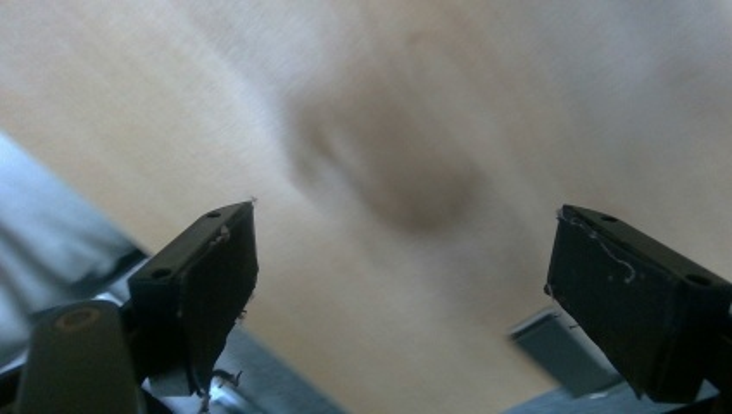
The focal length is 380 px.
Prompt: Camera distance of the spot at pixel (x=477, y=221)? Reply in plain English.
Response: It's 13.1 centimeters away.

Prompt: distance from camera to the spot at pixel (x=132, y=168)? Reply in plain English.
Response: Maybe 13.2 centimeters.

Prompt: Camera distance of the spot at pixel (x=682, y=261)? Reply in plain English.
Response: It's about 6.6 centimeters away.

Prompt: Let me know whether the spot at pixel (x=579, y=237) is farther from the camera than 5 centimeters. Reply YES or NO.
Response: YES

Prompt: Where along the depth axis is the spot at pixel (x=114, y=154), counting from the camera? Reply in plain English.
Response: It's about 13.0 centimeters away.

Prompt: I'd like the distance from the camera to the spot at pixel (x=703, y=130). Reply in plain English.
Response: 11.2 centimeters or so.

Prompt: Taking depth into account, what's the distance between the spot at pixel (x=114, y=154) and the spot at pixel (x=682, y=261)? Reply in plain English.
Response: I get 16.0 centimeters.

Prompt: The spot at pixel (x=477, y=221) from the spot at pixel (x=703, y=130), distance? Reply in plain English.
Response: About 7.1 centimeters.

